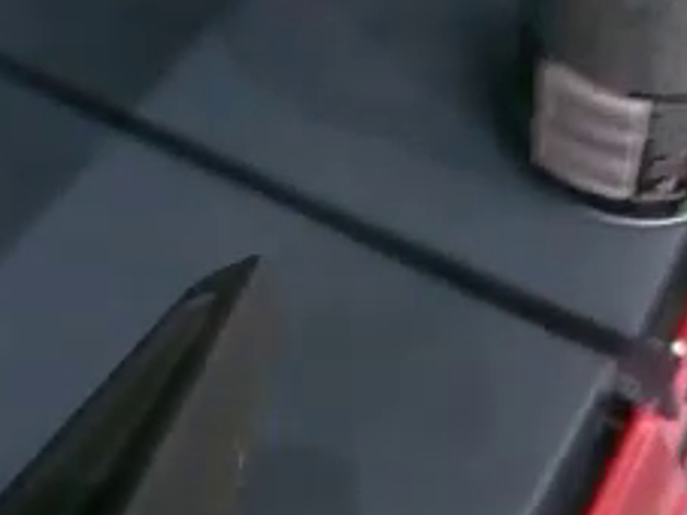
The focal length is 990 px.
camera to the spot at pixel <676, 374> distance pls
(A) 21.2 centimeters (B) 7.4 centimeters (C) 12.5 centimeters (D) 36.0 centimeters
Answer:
(A) 21.2 centimeters
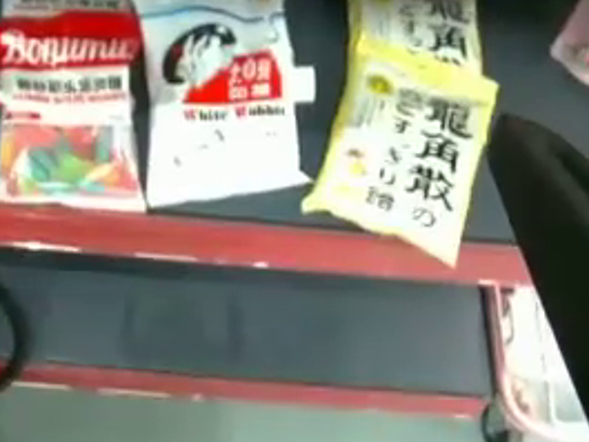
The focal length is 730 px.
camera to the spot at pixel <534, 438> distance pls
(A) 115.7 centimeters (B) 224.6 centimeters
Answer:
(A) 115.7 centimeters
